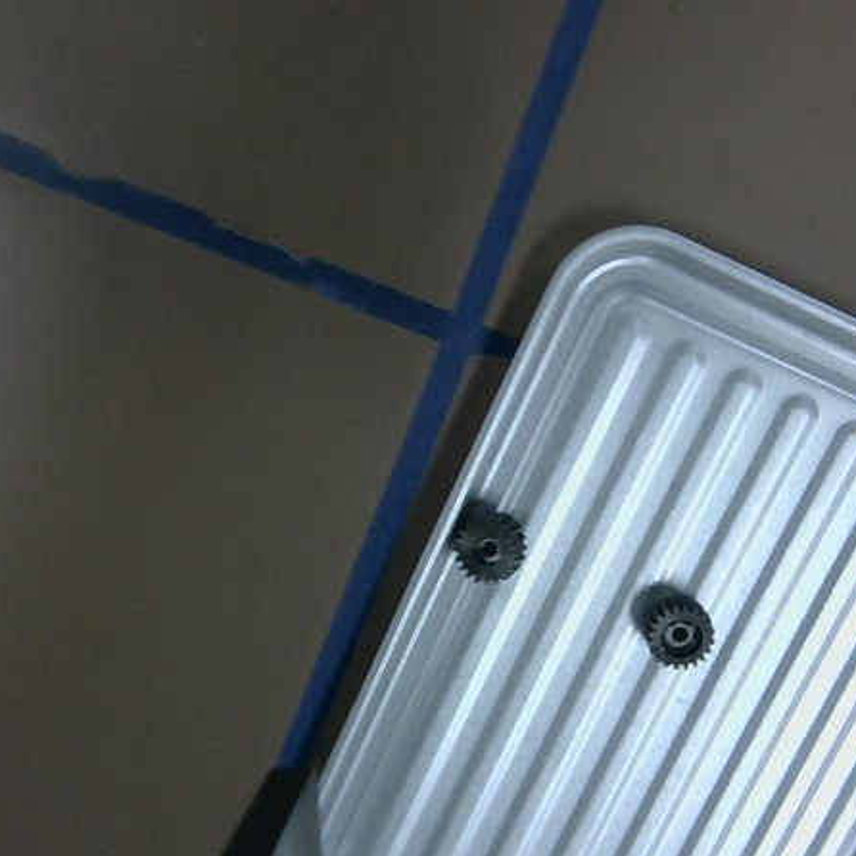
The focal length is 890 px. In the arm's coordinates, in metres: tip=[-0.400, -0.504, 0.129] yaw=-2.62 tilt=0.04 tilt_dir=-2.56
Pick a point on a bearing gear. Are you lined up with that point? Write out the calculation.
Bearing gear: at (486, 542)
Going straight down, the gripper lands at: (541, 593)
Error right in the image: about -0.018 m
Error up in the image: about 0.019 m
Image right, in the arm's axes = (cos(yaw), sin(yaw)) = (cos(-2.62), sin(-2.62)) = (-0.867, -0.498)
Image up, in the arm's axes = (-sin(yaw), cos(yaw)) = (0.498, -0.867)
Move = error right * image right + error up * image up = -0.018 * (-0.867, -0.498) + 0.019 * (0.498, -0.867) = (0.025, -0.008) m
Target = tip + move = (-0.400, -0.504) + (0.025, -0.008) = (-0.375, -0.512) m
Length of the move = sqrt(0.025^2 + (-0.008)^2) = 0.026 m
Lined up (within 0.02 m)? 0.026 >= 0.02, so no
